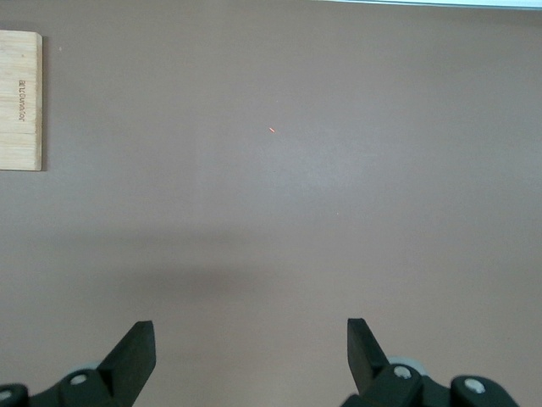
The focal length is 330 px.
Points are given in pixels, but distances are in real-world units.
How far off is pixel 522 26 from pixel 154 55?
677 millimetres

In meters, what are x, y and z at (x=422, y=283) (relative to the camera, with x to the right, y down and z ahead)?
(0.283, 0.149, 0.618)

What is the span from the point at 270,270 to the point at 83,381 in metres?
0.51

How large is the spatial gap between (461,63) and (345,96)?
228mm

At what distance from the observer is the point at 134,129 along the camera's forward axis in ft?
1.93

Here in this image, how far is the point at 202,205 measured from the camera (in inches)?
23.55

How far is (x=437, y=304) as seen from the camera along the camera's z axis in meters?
0.62

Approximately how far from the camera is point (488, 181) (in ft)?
2.01

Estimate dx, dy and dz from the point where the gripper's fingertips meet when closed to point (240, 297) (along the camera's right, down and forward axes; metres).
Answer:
(-0.050, 0.111, 0.444)

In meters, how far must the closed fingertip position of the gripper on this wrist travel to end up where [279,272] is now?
0.45

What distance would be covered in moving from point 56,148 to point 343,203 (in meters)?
0.53

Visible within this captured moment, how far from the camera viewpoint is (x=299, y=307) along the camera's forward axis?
0.61 metres

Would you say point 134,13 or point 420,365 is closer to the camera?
point 134,13

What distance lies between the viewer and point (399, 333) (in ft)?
2.04

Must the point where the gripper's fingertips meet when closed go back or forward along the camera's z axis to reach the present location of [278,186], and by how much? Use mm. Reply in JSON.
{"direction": "forward", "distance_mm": 437}

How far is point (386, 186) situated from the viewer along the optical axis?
0.61 metres

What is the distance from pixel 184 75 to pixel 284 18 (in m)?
0.21

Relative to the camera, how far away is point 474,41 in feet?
1.97

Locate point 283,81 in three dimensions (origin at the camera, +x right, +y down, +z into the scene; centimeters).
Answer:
(1.8, -22.3, 59.2)

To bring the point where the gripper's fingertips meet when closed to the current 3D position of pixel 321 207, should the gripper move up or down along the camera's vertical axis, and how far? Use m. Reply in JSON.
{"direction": "up", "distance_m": 0.055}

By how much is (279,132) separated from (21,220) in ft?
1.62

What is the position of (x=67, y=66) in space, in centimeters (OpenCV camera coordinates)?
(-36.6, -24.6, 57.8)

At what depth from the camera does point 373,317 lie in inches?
24.33
